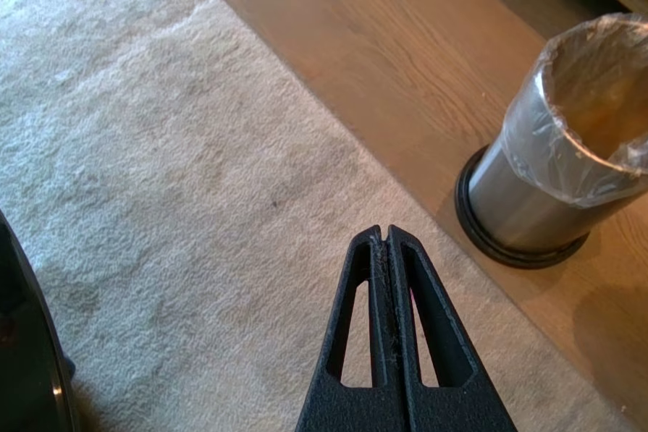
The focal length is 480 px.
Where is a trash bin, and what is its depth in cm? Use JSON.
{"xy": [624, 102], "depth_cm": 60.3}
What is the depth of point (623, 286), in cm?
77.1
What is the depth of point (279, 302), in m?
0.743
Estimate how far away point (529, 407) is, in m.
0.711
